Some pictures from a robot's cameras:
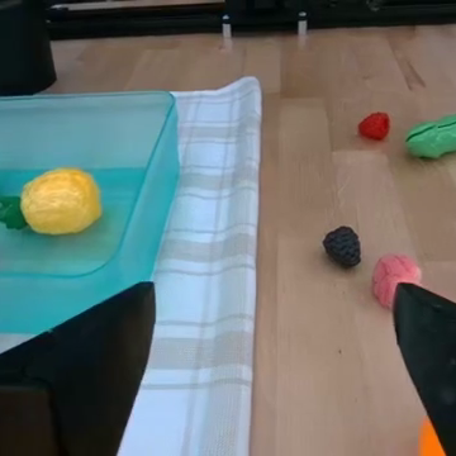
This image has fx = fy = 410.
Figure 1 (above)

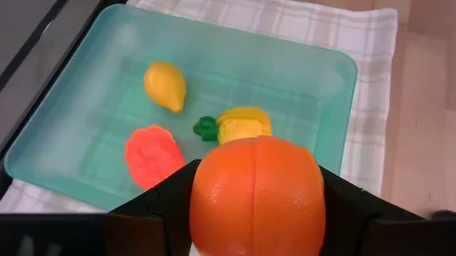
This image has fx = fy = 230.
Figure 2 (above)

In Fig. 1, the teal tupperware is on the left.
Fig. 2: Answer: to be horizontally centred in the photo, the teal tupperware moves left.
